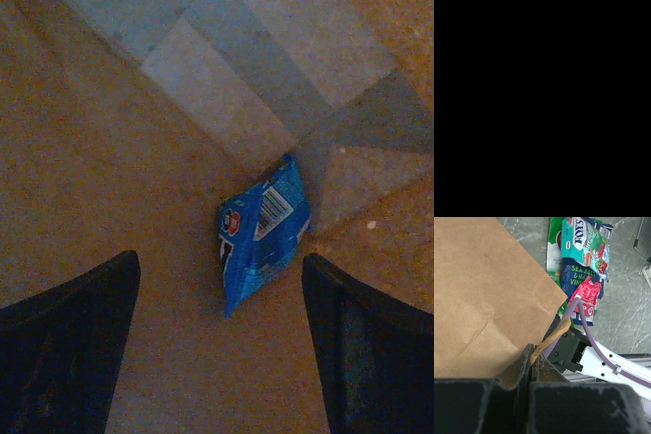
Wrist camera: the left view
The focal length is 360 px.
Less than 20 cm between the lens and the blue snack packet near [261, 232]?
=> No
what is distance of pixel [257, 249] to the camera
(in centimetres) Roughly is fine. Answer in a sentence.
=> From where the picture was taken, pixel [257, 249] is about 24 cm away.
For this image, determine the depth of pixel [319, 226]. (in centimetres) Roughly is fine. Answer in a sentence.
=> Looking through the camera, pixel [319, 226] is about 32 cm away.
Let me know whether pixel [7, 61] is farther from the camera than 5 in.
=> Yes
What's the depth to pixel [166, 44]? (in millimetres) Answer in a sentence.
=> The estimated depth of pixel [166, 44] from the camera is 238 mm.
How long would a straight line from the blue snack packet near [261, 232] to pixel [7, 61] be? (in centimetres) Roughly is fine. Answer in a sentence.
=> The distance separating the blue snack packet near [261, 232] and pixel [7, 61] is roughly 18 cm.
